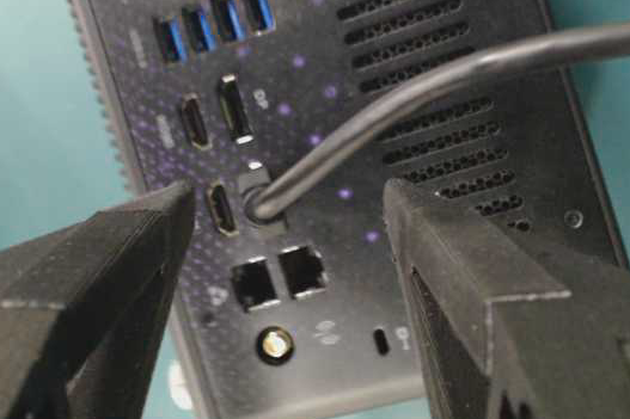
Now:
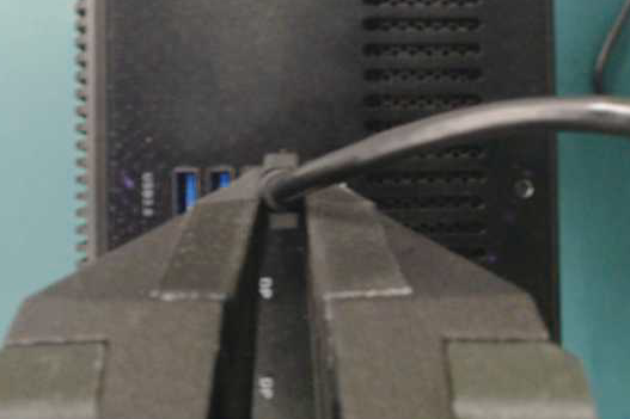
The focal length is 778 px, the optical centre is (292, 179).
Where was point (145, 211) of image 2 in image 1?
[140, 63]
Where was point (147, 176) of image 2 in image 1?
[132, 31]
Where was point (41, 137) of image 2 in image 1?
hidden
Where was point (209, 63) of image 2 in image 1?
out of view
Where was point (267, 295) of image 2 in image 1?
[264, 105]
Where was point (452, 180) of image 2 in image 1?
out of view
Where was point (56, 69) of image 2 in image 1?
hidden
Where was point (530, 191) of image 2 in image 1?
out of view
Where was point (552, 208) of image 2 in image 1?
out of view
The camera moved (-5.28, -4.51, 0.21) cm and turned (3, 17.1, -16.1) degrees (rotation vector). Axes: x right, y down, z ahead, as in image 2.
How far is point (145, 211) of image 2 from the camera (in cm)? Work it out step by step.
Same point in image 1: (140, 63)
Lens distortion: small
With the camera's turn undone = (140, 63) rotated by (-3, -17.1, 16.1) degrees = (-80, 18)
Disparity in x = -80 − 145 = -225 px
Pixels from centre = -80 − 292 = -372 px
Depth = (focal length × move right − pixels from centre × move ahead) ÷ disparity = (778 × (-5.28) − (-372) × 0.21) ÷ (-225) = (-4107.84 − (-78.12)) ÷ (-225) = -4029.72 ÷ (-225) = 17.9 cm
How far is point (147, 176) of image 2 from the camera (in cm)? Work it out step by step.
Same point in image 1: (132, 31)
Lens distortion: small
With the camera's turn undone = (132, 31) rotated by (-3, -17.1, 16.1) degrees = (-79, -17)
Disparity in x = -79 − 147 = -226 px
Pixels from centre = -79 − 292 = -371 px
Depth = (focal length × move right − pixels from centre × move ahead) ÷ disparity = (778 × (-5.28) − (-371) × 0.21) ÷ (-226) = (-4107.84 − (-77.91)) ÷ (-226) = -4029.93 ÷ (-226) = 17.8 cm
